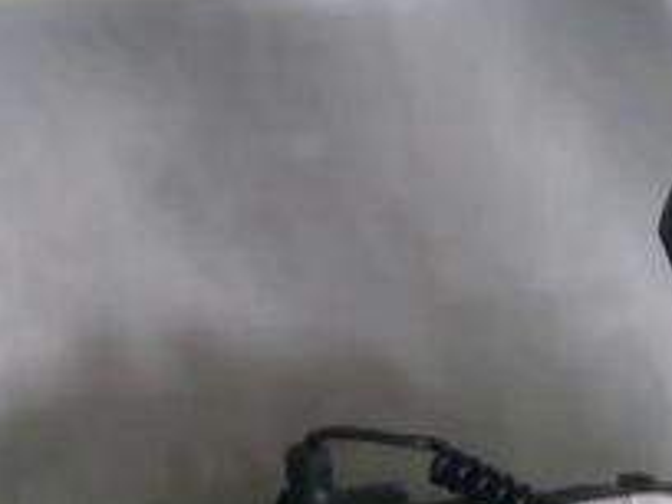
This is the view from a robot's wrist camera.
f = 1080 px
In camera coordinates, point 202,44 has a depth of 722 mm.
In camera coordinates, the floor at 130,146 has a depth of 698 mm.
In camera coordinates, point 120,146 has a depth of 696 mm.
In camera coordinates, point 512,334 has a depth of 781 mm.
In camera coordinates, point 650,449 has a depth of 815 mm.
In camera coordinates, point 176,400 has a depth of 695 mm.
